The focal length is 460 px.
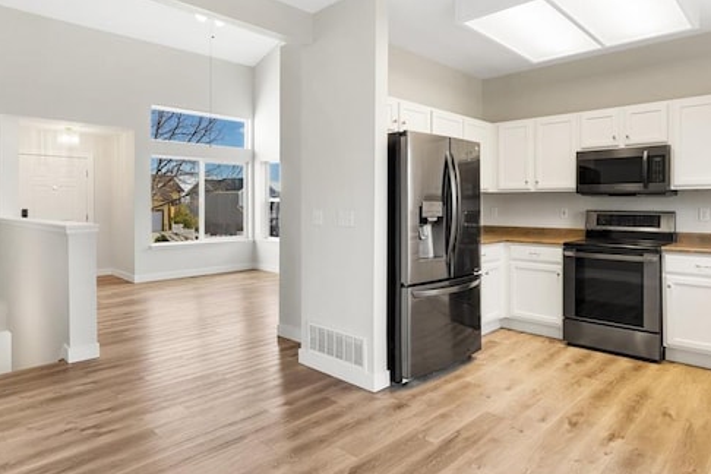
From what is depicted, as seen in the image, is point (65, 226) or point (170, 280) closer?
point (65, 226)

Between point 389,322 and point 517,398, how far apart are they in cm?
96

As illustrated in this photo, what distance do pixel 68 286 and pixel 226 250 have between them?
477 centimetres

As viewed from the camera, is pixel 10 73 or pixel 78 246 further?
pixel 10 73

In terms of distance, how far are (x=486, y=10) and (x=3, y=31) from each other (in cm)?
619

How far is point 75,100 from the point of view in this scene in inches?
264

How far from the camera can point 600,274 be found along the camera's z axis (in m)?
3.67

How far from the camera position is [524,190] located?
4.53 metres

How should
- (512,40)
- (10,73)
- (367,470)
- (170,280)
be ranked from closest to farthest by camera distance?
(367,470)
(512,40)
(10,73)
(170,280)

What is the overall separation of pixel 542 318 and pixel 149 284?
5922 mm

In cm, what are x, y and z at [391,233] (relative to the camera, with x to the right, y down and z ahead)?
(26, -3, 319)

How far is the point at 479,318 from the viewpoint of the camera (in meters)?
3.66

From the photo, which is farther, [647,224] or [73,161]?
[73,161]

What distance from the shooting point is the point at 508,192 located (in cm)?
473

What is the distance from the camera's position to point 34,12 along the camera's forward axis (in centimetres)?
622

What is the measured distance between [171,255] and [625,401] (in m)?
7.06

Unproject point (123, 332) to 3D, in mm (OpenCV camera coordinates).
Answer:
(-2240, 923, 4701)

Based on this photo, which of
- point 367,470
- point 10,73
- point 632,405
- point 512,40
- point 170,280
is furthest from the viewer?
point 170,280

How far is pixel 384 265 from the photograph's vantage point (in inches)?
124

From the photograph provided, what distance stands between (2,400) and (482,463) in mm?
2956

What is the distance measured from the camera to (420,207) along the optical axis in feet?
10.3

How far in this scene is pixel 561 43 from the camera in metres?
3.40

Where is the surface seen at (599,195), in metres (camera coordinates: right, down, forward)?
(2.31, -0.39, 4.12)
